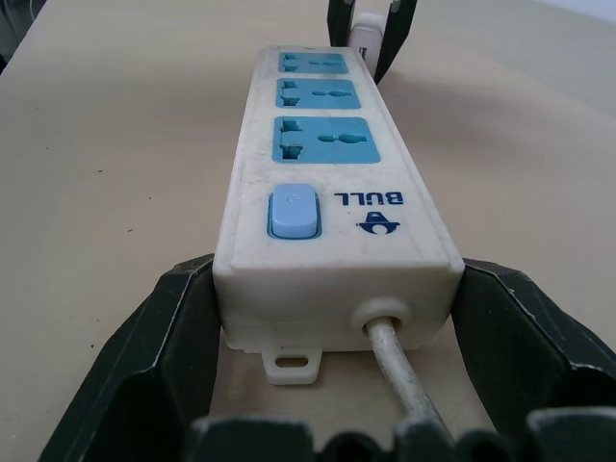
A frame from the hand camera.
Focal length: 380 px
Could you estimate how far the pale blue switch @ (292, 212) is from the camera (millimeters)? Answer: 86 millimeters
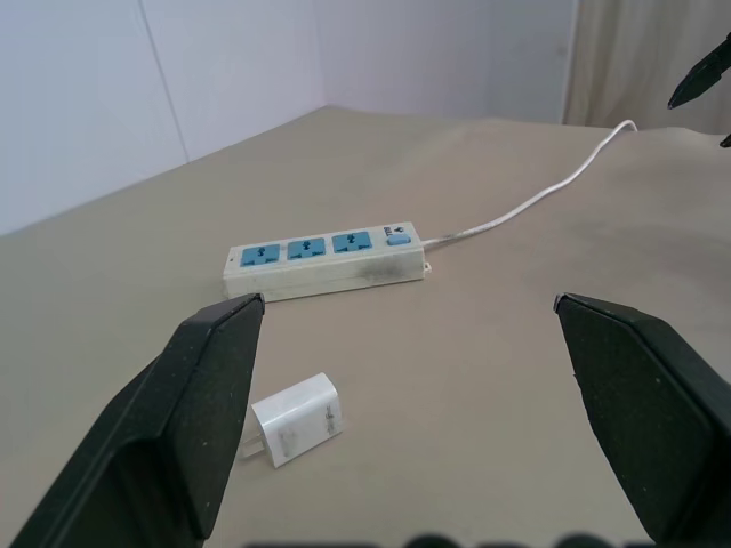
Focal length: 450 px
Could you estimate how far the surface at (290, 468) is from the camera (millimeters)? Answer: 253 millimeters
